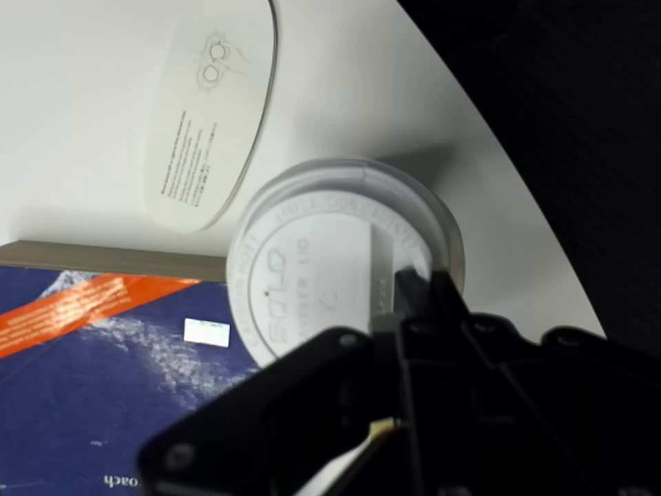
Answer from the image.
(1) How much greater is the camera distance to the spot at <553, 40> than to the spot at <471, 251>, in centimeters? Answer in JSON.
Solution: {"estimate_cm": 71.7}
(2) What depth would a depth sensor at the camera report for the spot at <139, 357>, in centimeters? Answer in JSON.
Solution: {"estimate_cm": 29.8}
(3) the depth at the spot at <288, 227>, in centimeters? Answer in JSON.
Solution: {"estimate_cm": 18.4}
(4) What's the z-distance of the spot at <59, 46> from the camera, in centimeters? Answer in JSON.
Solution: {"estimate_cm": 30.1}
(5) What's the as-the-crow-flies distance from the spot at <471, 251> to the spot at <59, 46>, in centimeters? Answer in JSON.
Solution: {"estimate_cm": 27.6}
